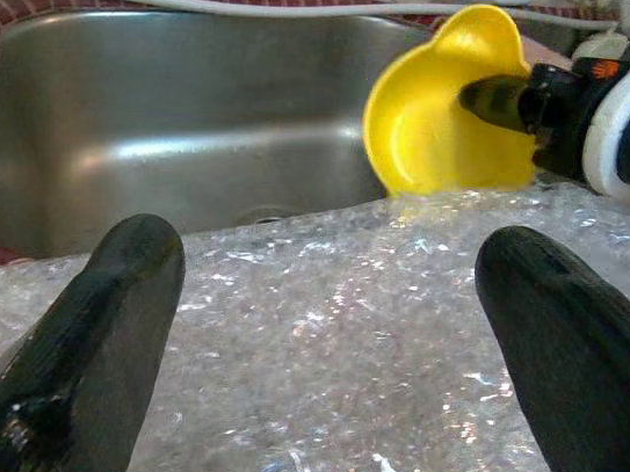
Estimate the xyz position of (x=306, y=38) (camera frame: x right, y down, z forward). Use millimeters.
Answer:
(-9, -197, 460)

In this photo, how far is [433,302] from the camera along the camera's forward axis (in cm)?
14.7

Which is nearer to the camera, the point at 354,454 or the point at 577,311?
the point at 577,311

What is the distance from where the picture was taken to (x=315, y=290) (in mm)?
143

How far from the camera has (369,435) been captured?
0.377 feet

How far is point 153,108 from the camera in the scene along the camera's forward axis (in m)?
0.442

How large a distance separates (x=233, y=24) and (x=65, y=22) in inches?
5.58

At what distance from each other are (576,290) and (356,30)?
17.86 inches

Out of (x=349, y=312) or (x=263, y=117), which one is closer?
(x=349, y=312)

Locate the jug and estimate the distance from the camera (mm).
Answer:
(432, 124), 308 mm

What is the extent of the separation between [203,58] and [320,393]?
38.8cm

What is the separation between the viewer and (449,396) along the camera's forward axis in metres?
0.126

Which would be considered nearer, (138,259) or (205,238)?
(138,259)

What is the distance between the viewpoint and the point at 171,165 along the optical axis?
461 millimetres

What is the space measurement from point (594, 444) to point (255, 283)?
9.5 cm

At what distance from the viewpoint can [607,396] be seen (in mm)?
64

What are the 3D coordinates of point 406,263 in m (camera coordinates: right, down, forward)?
(0.030, 0.009, 0.157)

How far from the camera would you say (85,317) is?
2.56 inches
